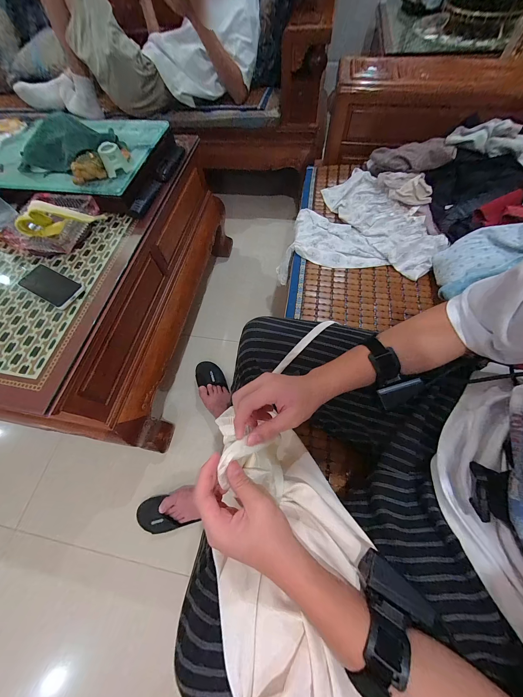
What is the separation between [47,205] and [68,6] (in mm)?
852

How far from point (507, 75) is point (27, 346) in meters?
1.355

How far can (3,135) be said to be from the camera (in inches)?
30.19

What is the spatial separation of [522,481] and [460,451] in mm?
71

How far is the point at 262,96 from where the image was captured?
1.059 meters

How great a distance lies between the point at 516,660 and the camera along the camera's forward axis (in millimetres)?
237

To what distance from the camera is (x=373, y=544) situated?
303 millimetres

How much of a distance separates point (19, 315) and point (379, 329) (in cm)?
81.4

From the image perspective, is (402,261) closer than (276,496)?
No

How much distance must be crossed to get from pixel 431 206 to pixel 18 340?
3.411ft

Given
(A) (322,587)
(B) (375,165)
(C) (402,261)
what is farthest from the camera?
(B) (375,165)

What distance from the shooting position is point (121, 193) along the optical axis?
2.032 feet

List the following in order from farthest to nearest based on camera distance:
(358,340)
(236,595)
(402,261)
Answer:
1. (402,261)
2. (358,340)
3. (236,595)

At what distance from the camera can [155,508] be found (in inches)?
30.94

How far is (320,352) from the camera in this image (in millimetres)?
429

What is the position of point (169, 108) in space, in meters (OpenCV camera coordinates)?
(-0.377, -0.987, 1.008)

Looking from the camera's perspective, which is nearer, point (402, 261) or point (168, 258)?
point (402, 261)

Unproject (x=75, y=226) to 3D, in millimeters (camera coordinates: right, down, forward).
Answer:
(-462, -304, 611)

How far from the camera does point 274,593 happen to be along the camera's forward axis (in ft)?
0.930

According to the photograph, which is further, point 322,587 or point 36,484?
point 36,484

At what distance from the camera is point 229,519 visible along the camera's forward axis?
0.261 m

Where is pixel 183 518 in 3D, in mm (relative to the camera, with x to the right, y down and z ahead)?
(-243, 530, 766)

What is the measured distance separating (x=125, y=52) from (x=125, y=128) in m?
0.420
